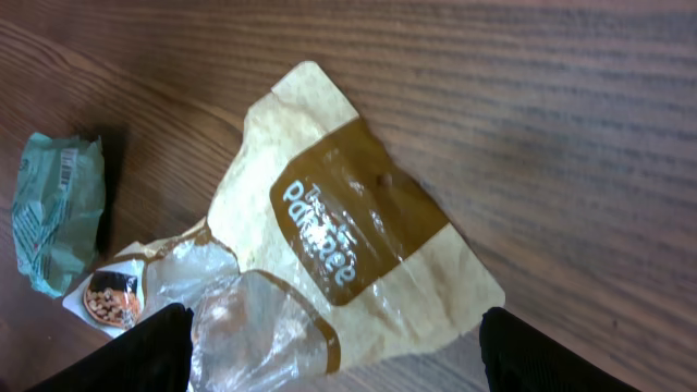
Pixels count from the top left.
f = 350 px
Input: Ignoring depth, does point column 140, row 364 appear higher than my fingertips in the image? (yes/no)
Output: no
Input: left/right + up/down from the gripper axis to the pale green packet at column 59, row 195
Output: 0.199 meters to the left; 0.030 meters down
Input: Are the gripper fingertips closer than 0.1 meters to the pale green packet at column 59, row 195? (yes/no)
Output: no
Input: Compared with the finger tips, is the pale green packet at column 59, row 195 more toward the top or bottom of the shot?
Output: top
